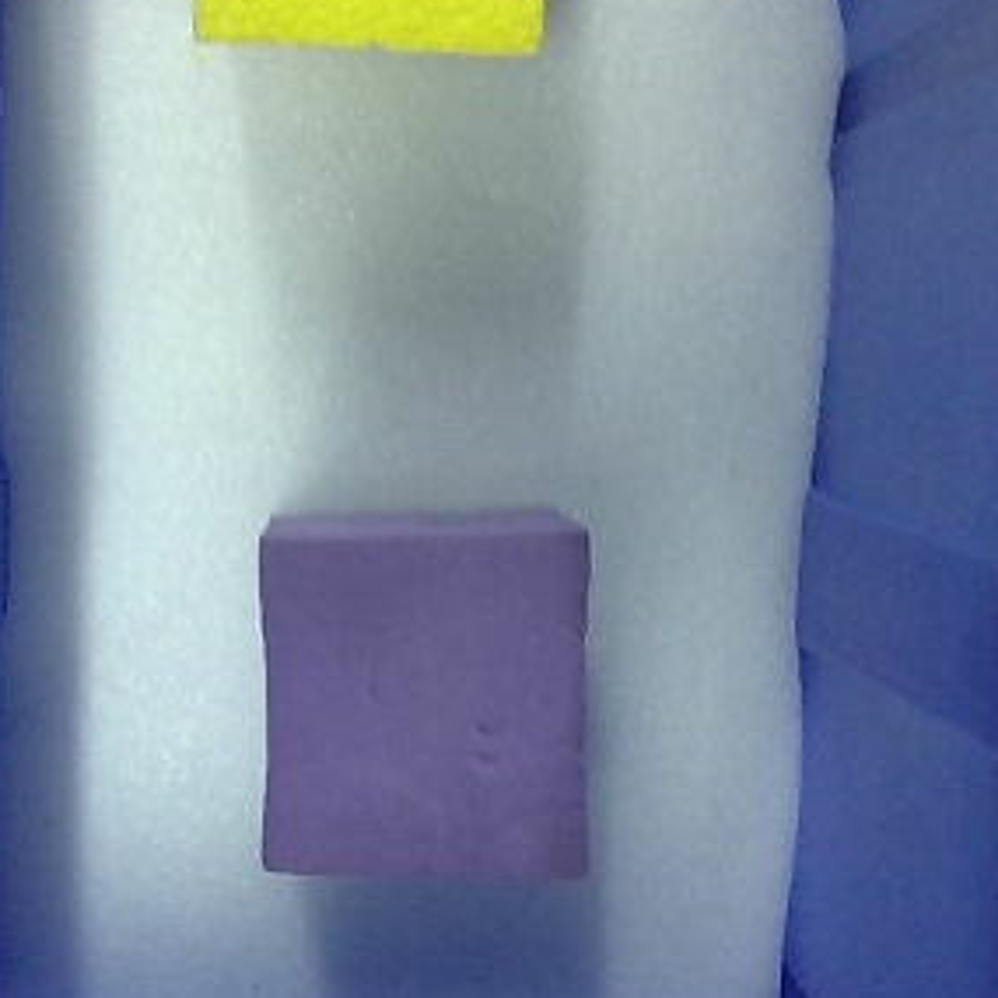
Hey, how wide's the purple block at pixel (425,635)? 55 mm
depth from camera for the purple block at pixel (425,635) 281 mm
